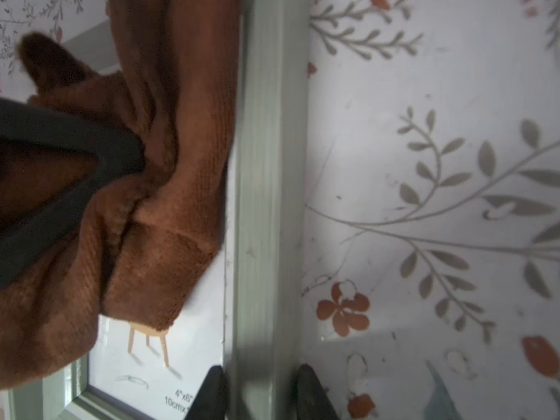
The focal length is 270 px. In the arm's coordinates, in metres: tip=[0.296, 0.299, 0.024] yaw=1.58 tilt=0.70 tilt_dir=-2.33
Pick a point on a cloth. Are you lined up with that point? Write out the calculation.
Cloth: at (125, 268)
Spot straight below the gripper: (261, 384)
Offset right in the picture ≈ -0.042 m
Offset up in the picture ≈ 0.037 m
Picture right, in the arm's axes = (cos(yaw), sin(yaw)) = (cos(1.58), sin(1.58)) = (-0.009, 1.000)
Picture up, in the arm's axes = (-sin(yaw), cos(yaw)) = (-1.000, -0.009)
Move = offset right · picture right + offset up · picture up = -0.042 · (-0.009, 1.000) + 0.037 · (-1.000, -0.009) = (-0.037, -0.042) m
New position = tip + move = (0.296, 0.299) + (-0.037, -0.042) = (0.259, 0.257) m
Distance to move = √((-0.037)² + (-0.042)²) = 0.056 m
Lined up (within 0.02 m)? 0.056 ≥ 0.02, so no
